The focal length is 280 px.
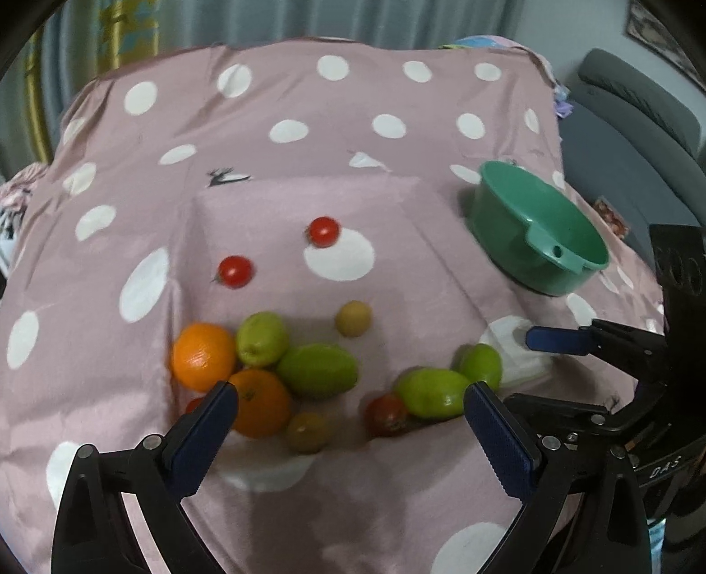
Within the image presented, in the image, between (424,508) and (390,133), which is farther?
(390,133)

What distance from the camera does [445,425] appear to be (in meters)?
0.144

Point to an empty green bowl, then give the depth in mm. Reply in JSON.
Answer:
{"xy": [540, 233], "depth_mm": 214}

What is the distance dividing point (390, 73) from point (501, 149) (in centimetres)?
30.0

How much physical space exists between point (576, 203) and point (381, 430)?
769 millimetres

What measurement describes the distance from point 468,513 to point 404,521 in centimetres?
4.8

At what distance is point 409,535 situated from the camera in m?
0.108

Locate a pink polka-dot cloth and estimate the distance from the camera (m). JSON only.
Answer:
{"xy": [273, 185], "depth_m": 0.283}

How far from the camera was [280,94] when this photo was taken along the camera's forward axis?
0.431 meters

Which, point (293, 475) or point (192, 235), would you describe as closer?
point (293, 475)

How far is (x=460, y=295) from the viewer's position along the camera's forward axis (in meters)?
0.237

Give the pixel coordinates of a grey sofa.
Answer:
(638,130)

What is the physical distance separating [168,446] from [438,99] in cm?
70.1

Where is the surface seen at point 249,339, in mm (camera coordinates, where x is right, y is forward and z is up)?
(-64, 161, -32)

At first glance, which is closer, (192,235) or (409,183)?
(192,235)

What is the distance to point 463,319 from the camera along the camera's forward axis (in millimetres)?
227

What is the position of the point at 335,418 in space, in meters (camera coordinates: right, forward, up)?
(-0.011, 0.166, -0.086)

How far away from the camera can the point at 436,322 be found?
0.749ft

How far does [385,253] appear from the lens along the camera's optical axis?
0.275m

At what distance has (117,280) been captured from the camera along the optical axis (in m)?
0.199
